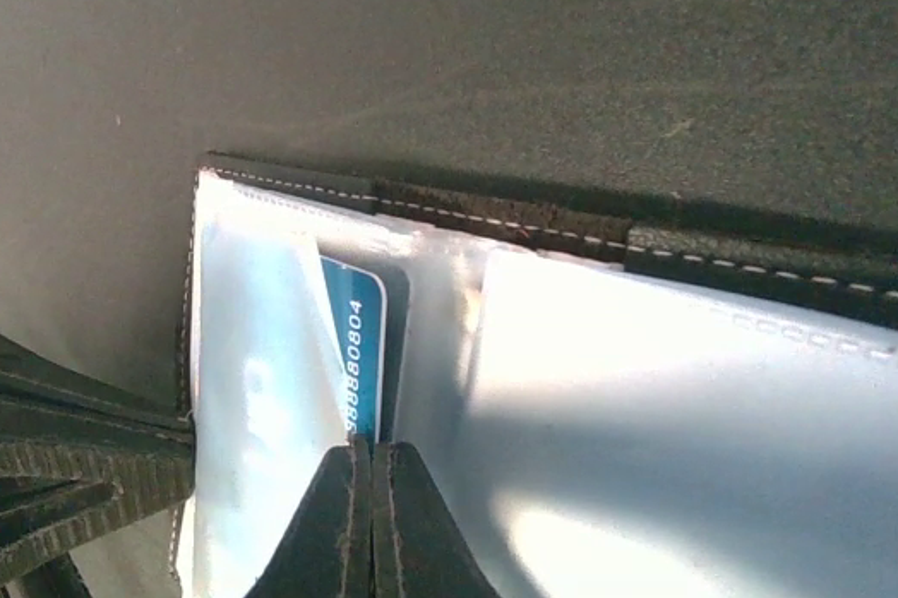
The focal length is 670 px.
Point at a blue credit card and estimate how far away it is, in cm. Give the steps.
Pixel: (355, 292)
Edges: (351, 266), (374, 441)
Size in the image = √((374 - 351)² + (441 - 266)²) = 177 px
True size ≈ 2.6 cm
Depth = focal length · true size / size in the image = 670 · 2.6 / 177 = 9.8 cm
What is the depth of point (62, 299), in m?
0.212
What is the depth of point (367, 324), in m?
0.097
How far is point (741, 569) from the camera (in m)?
0.067
